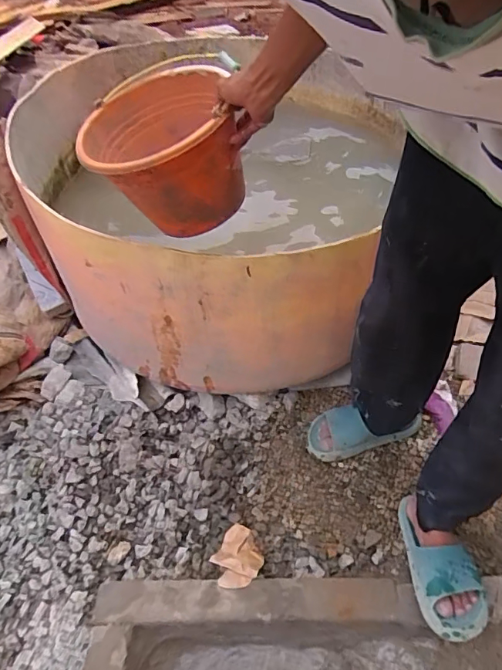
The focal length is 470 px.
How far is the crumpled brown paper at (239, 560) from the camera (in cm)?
101.9
